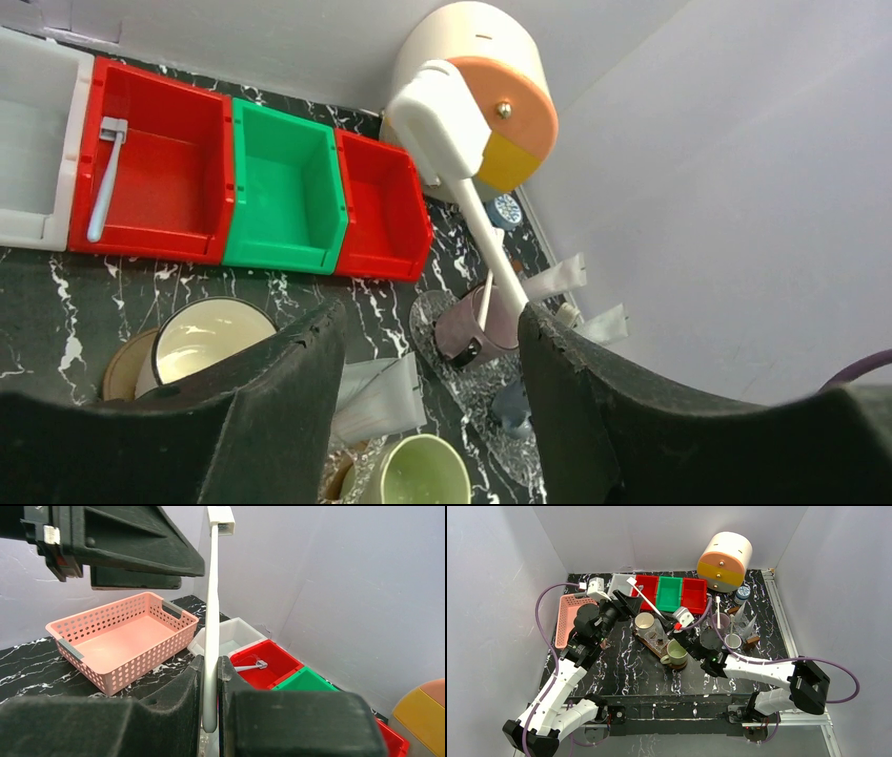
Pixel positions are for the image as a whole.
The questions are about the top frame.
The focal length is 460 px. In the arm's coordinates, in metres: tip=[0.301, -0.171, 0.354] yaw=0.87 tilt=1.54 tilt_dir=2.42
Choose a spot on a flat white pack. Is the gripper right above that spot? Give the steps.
Flat white pack: pixel (381, 397)
Where the gripper would land: (187, 483)
Error right in the picture ≈ 0.082 m
Error up in the picture ≈ 0.042 m
Picture right, in the arm's axes = (cos(yaw), sin(yaw)) = (cos(0.87), sin(0.87)) = (0.645, 0.764)
Picture up, in the arm's axes = (-sin(yaw), cos(yaw)) = (-0.764, 0.645)
Move = error right × picture right + error up × picture up = 0.082 × (0.645, 0.764) + 0.042 × (-0.764, 0.645) = (0.021, 0.090) m
Target = tip + move = (0.301, -0.171) + (0.021, 0.090) = (0.322, -0.081) m
Length of the move = √(0.021² + 0.090²) = 0.092 m
Lined up (within 0.02 m)? 0.092 ≥ 0.02, so no
